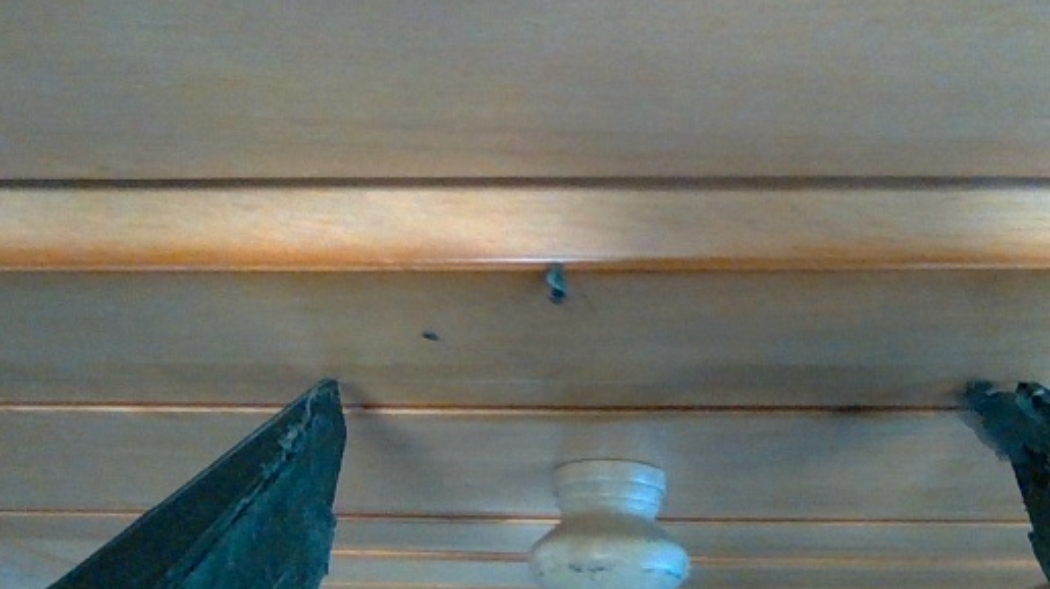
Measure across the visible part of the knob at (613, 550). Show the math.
Real size ≈ 2.0 cm
Endpoints: (548, 532), (687, 572)
Size in pixels = √((687 - 548)² + (572 - 532)²) = 145 px
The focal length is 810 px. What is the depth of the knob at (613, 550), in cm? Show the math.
Depth = focal length × real size / size in pixels = 810 × 2.0 / 145 = 11.2 cm
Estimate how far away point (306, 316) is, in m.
0.083
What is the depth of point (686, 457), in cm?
12.1
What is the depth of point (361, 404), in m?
0.104
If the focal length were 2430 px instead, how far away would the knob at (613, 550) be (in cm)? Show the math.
Depth = focal length × real size / size in pixels = 2430 × 2.0 / 145 = 33.5 cm
